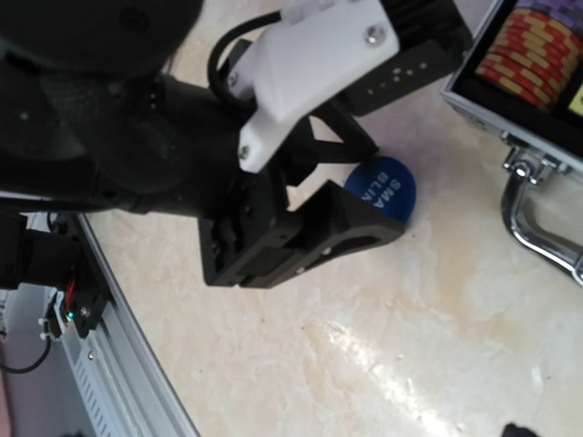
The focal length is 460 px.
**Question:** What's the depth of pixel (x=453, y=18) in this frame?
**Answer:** approximately 13.4 cm

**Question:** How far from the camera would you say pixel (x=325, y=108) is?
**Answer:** approximately 23.2 cm

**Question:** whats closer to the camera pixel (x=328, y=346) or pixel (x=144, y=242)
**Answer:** pixel (x=328, y=346)

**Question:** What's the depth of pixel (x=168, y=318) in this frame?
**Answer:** approximately 38.3 cm

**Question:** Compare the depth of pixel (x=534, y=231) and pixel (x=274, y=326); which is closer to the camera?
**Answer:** pixel (x=534, y=231)

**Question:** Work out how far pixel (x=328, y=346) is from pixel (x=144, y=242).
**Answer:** approximately 23.7 cm

